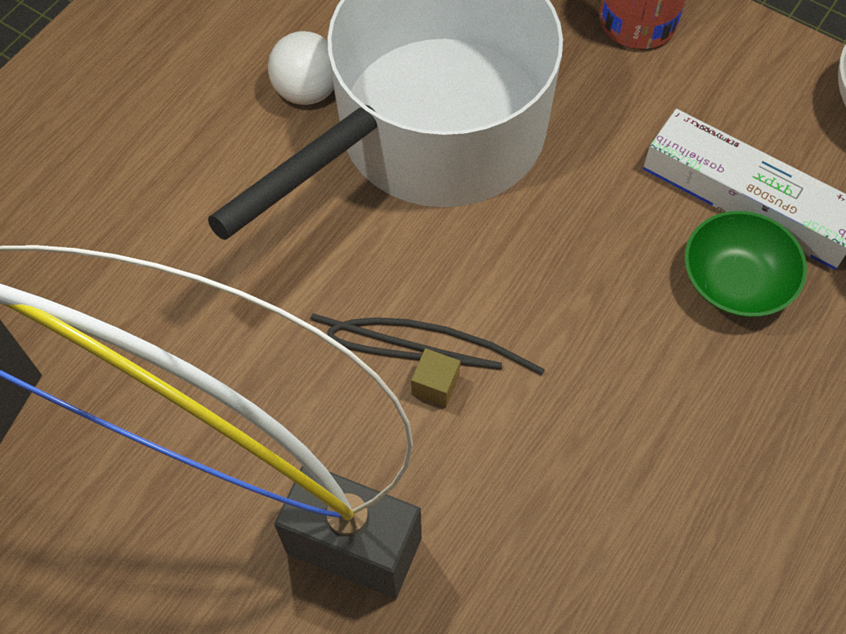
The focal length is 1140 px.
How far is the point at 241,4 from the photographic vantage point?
1.14 meters

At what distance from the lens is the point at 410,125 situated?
106.5 centimetres

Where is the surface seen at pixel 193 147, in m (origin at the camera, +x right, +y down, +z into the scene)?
(-0.213, -0.158, 1.061)

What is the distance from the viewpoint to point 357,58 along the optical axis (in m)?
1.07

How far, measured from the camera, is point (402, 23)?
108.1 centimetres

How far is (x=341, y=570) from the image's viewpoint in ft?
2.81

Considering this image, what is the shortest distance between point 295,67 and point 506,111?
20.1cm

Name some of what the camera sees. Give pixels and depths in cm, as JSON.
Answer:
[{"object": "pot", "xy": [428, 90], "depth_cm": 108.4}, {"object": "block", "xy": [435, 377], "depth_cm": 92.0}]

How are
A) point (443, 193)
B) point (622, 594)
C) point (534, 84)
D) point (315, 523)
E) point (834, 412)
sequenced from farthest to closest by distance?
point (534, 84) > point (443, 193) > point (834, 412) > point (622, 594) > point (315, 523)

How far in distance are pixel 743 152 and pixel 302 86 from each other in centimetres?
39.8

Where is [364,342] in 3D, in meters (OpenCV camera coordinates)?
(-0.050, 0.022, 0.969)

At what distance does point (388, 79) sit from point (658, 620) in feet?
1.81

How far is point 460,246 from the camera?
3.317ft

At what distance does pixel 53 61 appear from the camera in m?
1.11

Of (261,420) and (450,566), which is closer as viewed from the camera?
(261,420)

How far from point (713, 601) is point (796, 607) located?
2.47 inches

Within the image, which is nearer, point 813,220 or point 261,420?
point 261,420

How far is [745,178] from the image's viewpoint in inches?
39.19
